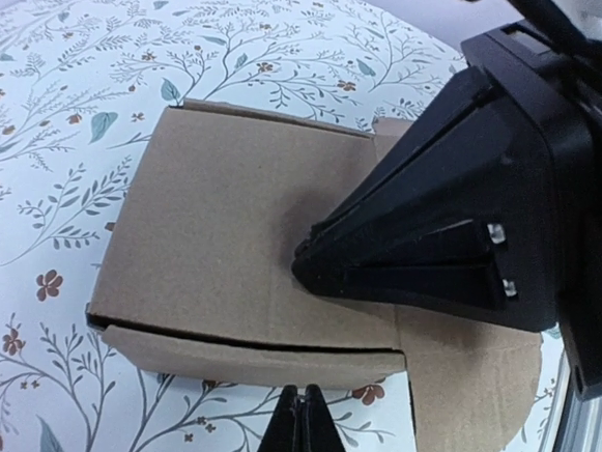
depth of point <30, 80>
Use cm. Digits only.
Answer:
22.5
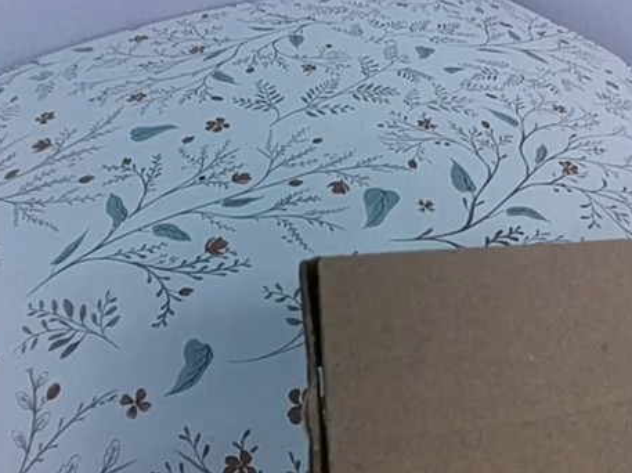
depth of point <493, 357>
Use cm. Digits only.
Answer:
6.6
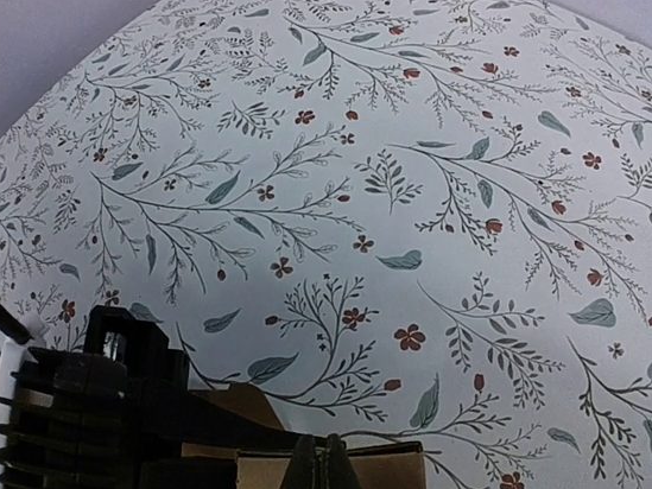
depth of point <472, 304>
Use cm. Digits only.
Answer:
23.0
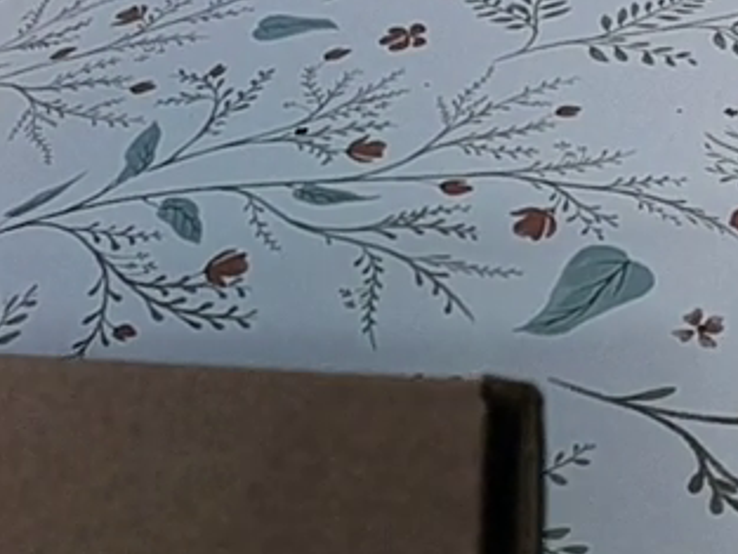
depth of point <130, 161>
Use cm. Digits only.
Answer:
24.2
